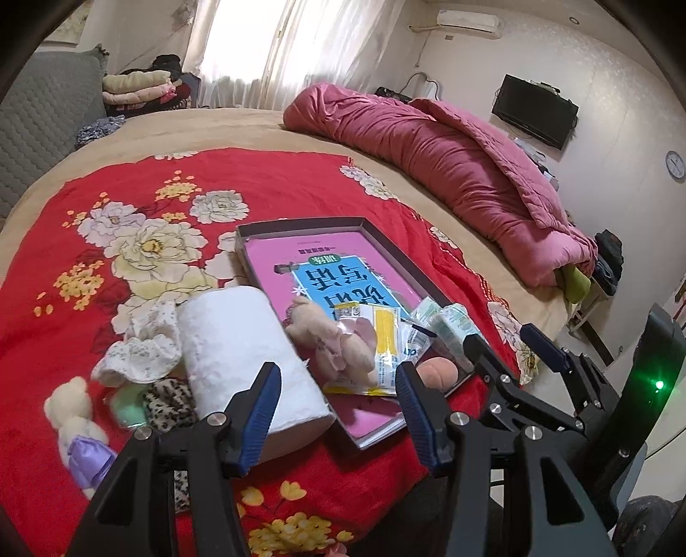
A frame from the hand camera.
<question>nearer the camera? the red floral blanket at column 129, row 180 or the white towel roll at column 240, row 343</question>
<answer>The white towel roll, by the look of it.</answer>
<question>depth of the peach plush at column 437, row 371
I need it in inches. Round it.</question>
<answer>Depth: 9 inches.</answer>
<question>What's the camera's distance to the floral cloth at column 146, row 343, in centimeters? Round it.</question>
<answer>I'd say 16 centimeters.</answer>
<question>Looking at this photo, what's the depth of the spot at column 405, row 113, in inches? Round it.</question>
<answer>The spot at column 405, row 113 sits about 34 inches away.</answer>
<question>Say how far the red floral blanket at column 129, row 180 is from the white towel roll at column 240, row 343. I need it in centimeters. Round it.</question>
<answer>Straight line: 55 centimeters.</answer>
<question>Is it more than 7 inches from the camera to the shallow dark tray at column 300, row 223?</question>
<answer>yes</answer>
